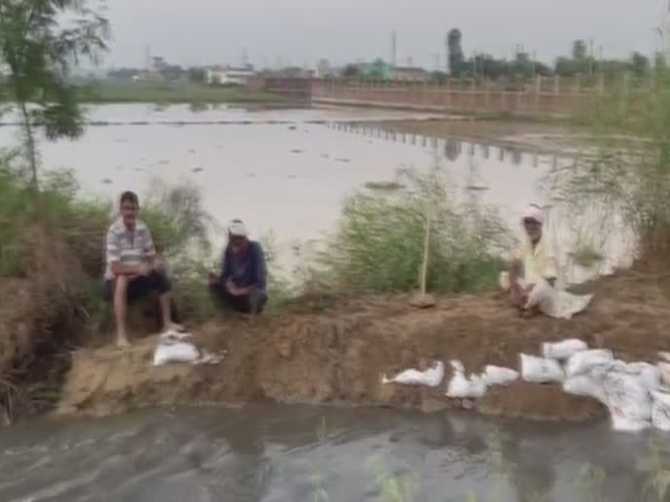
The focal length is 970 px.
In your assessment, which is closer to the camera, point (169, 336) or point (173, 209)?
point (169, 336)

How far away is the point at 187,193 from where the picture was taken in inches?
379

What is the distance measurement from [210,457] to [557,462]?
2.36 meters

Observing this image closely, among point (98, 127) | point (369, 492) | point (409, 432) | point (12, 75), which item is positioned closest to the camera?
point (369, 492)

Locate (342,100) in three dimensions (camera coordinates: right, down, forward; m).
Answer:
(0.63, -12.09, 77.63)

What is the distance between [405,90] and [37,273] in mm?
59289

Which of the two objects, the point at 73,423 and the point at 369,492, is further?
the point at 73,423

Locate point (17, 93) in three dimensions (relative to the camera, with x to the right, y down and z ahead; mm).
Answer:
(-2729, -1352, 8352)

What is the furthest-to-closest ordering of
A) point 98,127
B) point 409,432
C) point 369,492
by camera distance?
point 98,127 → point 409,432 → point 369,492

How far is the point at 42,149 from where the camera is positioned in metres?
9.31

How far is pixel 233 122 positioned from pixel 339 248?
40.7 metres

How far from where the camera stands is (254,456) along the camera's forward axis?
6709 millimetres

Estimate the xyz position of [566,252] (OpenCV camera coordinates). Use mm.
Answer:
(2360, 15, 9821)

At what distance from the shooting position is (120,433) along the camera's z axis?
7.07 m

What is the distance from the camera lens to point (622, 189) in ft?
28.5

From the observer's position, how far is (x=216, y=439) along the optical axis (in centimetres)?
696

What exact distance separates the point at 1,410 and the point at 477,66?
2075 inches

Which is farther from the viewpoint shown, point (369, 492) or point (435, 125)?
point (435, 125)

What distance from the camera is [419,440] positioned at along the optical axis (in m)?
6.87

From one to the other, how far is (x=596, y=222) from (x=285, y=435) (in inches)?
148

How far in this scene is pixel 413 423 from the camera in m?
7.20

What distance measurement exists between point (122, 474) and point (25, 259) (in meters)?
2.43

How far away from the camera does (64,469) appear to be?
6.48 m
